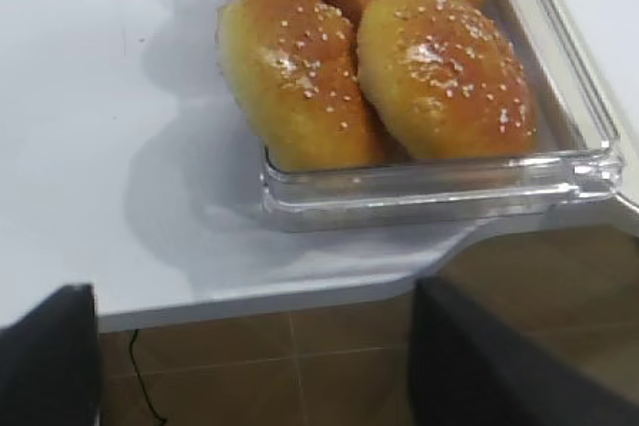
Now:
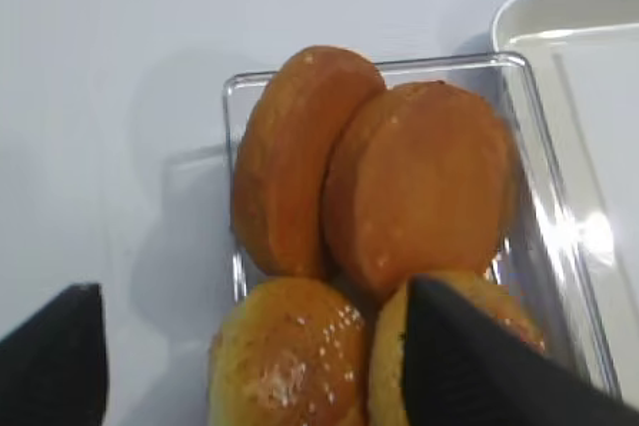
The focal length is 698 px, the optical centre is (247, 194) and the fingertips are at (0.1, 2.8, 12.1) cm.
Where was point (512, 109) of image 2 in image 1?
out of view
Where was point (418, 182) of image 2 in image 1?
out of view
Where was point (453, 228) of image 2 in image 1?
out of view
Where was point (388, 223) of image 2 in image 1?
out of view
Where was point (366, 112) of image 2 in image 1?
out of view
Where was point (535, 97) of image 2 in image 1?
out of view
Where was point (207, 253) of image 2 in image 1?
[213, 42]
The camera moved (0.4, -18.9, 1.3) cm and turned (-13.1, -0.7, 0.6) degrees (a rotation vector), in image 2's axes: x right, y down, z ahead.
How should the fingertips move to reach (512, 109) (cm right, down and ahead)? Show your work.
In image 1: out of view, so can't triangulate
Depth ~ 31.5 cm
Right of the camera = (x - centre x) * depth / focal length = (512 - 247) * 31.5 / 698 = 12.0 cm
Down from the camera = (y - centre y) * depth / focal length = (109 - 194) * 31.5 / 698 = -3.8 cm
Offset = (right, down, depth) - fingertips = (12.0, -3.8, 31.5) - (0.1, 2.8, 12.1) = (11.9, -6.6, 19.4) cm
Would the fingertips close on that exact spot? no
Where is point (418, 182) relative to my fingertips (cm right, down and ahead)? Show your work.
In image 1: out of view, so can't triangulate
Depth ~ 27.7 cm
Right of the camera = (x - centre x) * depth / focal length = (418 - 247) * 27.7 / 698 = 6.8 cm
Down from the camera = (y - centre y) * depth / focal length = (182 - 194) * 27.7 / 698 = -0.5 cm
Offset = (right, down, depth) - fingertips = (6.8, -0.5, 27.7) - (0.1, 2.8, 12.1) = (6.7, -3.3, 15.6) cm
Would the fingertips close on that exact spot? no
